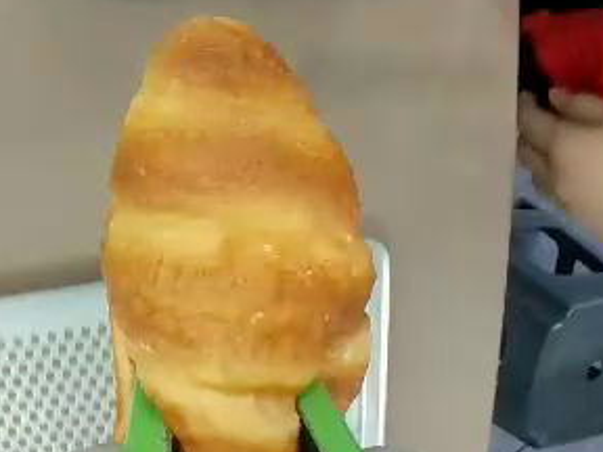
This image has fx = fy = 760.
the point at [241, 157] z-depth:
12.3 centimeters
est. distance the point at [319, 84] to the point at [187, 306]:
24.7 centimeters
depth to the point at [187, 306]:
12.0 centimeters
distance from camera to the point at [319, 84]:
35.2 centimeters
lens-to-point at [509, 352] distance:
117.7 centimeters
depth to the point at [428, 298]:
41.2 centimeters
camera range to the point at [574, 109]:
48.5 centimeters
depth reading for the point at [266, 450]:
12.3 centimeters
